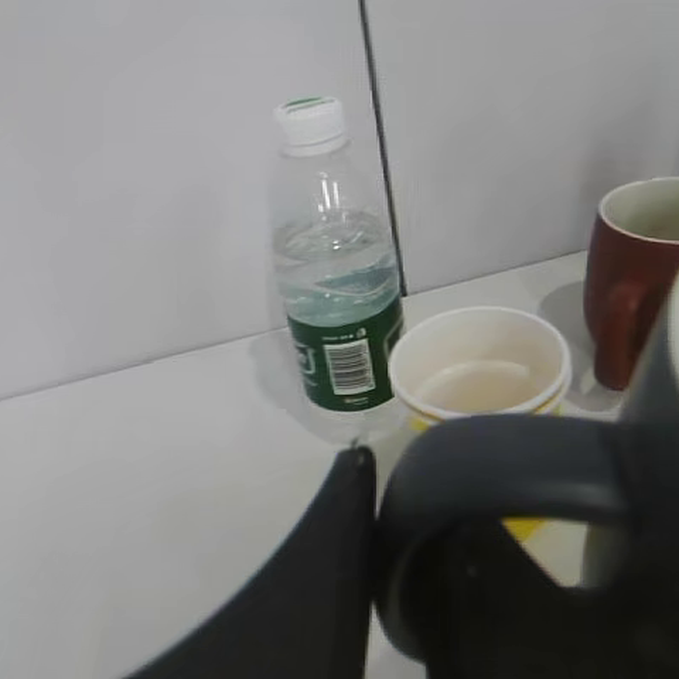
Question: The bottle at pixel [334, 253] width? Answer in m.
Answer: 0.057 meters

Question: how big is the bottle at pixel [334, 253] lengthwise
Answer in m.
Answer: 0.149 meters

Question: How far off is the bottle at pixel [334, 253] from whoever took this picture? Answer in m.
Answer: 0.318 meters

